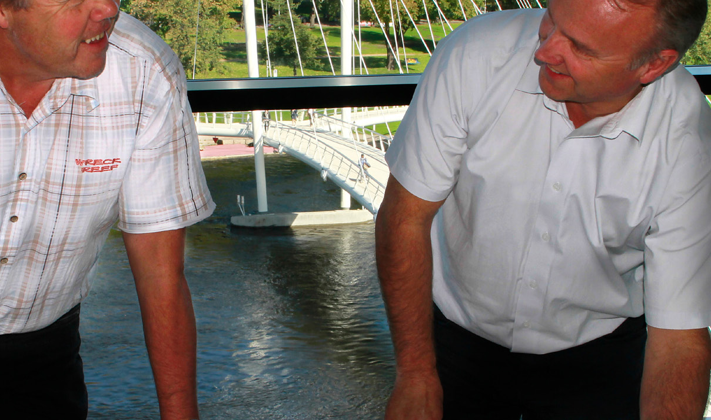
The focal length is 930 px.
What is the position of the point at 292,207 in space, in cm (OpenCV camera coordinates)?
(-116, -4, 1724)

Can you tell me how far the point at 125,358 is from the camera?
40.8ft

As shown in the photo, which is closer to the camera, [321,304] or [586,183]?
[586,183]

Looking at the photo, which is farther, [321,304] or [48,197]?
[321,304]

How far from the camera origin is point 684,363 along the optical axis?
1047mm

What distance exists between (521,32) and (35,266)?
2.23 ft

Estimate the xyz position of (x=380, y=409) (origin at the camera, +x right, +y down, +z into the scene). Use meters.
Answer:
(0.30, 2.38, 11.11)

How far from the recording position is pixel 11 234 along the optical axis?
107 centimetres

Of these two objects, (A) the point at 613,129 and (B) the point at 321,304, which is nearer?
(A) the point at 613,129

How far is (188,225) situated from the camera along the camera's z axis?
110 centimetres

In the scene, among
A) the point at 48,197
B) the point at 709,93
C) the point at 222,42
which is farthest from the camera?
the point at 222,42

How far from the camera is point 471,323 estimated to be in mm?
1349

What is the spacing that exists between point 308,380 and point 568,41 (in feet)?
39.4

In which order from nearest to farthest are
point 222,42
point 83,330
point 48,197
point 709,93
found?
point 48,197 → point 709,93 → point 83,330 → point 222,42

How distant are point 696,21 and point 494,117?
0.26 meters

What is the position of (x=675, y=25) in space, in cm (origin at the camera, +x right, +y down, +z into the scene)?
(36, -21, 106)

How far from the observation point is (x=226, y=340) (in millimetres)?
14097

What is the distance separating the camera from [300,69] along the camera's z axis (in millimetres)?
12804

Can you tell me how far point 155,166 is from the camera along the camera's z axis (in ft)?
3.48

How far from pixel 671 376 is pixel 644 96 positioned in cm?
34

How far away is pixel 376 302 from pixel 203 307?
2.77 metres

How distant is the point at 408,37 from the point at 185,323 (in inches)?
734

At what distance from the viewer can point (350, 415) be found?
10975 millimetres
